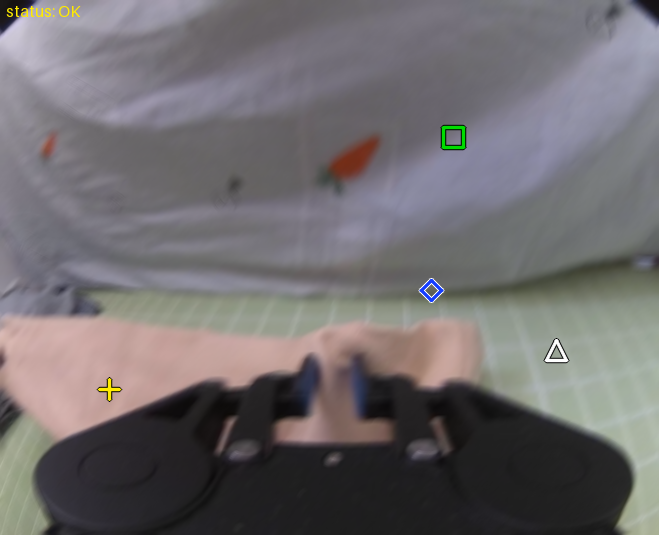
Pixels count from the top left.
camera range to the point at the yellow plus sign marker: 14.2 cm
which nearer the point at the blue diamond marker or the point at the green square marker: the point at the green square marker
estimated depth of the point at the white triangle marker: 22.4 cm
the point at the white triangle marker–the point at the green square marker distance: 20.8 cm
